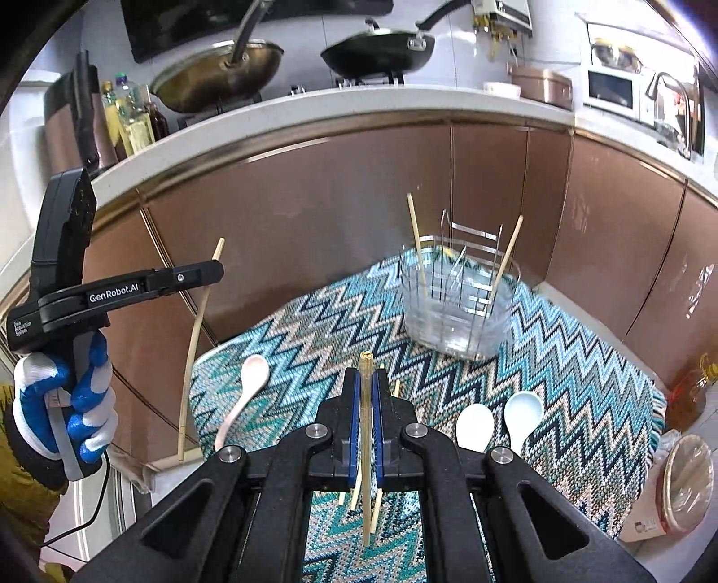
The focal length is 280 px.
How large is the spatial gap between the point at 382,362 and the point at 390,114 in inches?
15.89

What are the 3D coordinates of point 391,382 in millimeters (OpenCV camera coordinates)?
(33, 99, 350)

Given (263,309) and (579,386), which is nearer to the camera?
(579,386)

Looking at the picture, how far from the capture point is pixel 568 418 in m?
0.258

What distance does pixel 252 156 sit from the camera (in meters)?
0.340

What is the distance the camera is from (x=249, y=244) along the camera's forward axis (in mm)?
420

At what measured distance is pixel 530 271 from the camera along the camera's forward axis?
915mm

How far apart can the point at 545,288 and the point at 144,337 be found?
1.363 m

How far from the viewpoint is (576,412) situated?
10.26 inches

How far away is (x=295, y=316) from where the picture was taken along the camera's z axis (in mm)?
458

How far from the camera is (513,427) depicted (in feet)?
0.861

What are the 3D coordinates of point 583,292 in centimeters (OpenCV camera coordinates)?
(86.2, -5.4, 84.7)

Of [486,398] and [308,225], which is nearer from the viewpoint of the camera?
[486,398]

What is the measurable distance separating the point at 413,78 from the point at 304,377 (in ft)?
3.795

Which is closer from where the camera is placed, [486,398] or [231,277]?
[486,398]

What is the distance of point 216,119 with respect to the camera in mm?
278

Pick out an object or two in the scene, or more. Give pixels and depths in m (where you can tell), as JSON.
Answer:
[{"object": "wire rack", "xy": [457, 300]}, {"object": "mat", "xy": [560, 358], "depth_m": 0.328}, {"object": "oil bottle", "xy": [691, 390]}, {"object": "wrapped container", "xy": [686, 484]}]

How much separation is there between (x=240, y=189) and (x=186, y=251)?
0.438 ft
